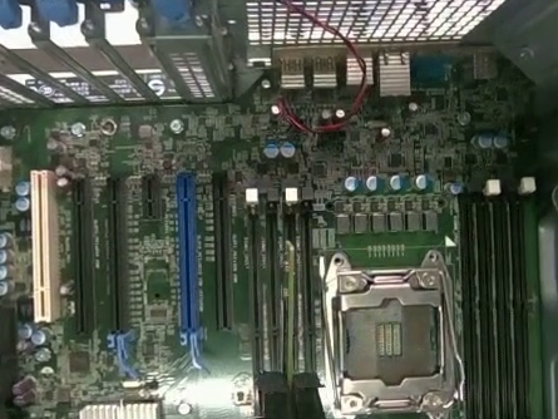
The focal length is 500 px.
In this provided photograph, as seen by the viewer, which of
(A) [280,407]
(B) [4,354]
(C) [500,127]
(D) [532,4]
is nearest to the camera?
(A) [280,407]

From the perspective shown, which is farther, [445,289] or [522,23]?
[445,289]

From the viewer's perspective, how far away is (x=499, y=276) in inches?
11.51

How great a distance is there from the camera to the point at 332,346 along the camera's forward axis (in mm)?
289

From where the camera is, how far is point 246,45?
10.07 inches

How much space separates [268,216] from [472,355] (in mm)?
144

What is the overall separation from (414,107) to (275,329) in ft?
0.496

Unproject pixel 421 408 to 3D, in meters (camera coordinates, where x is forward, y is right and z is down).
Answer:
(0.290, 0.083, 0.116)

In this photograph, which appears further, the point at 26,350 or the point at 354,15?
the point at 26,350

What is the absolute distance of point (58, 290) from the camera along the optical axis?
28.3 cm

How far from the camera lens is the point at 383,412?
0.950 feet

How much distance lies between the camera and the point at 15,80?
233 millimetres

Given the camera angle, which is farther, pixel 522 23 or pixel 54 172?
pixel 54 172

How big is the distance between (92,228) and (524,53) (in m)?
0.245

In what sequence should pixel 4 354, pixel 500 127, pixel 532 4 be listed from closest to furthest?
1. pixel 532 4
2. pixel 4 354
3. pixel 500 127

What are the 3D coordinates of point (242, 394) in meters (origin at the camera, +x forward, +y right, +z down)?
(0.289, -0.021, 0.108)

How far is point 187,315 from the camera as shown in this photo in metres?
0.280

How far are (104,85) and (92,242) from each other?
0.093 m

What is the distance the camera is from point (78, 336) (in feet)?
0.941

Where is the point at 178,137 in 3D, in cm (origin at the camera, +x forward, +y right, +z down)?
(29.1, -5.9, -4.3)

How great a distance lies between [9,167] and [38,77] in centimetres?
7.4

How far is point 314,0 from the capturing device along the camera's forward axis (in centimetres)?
20.3

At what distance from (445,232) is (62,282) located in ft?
0.749
